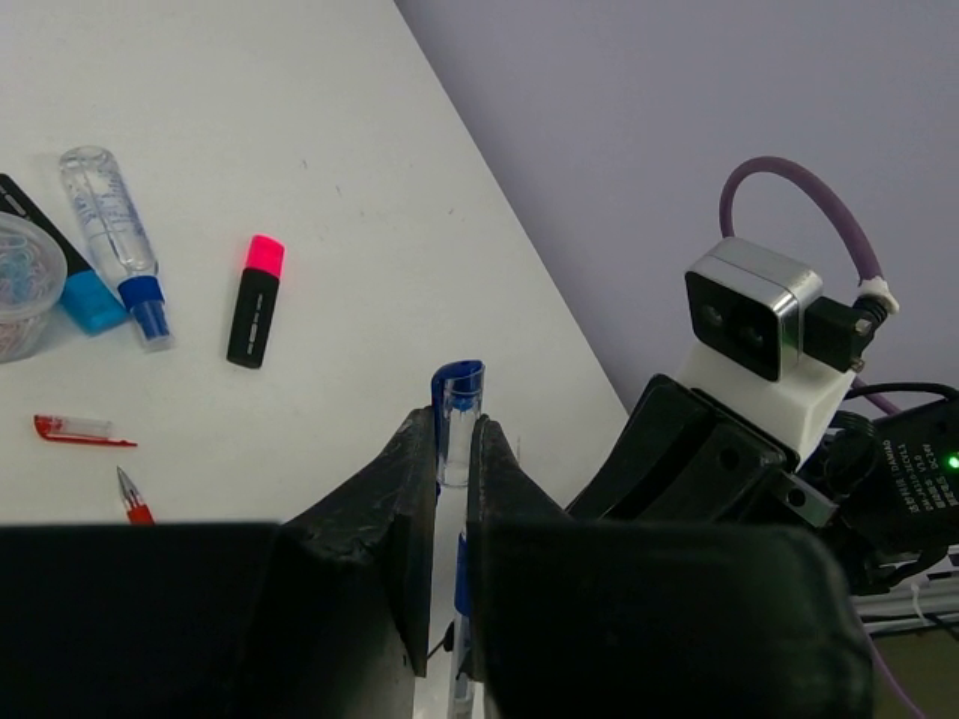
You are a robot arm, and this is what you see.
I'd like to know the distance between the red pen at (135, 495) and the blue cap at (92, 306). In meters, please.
0.112
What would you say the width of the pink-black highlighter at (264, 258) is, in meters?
0.026
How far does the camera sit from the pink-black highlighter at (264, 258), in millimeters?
435
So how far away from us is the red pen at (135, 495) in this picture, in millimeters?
325
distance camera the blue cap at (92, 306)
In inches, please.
13.3
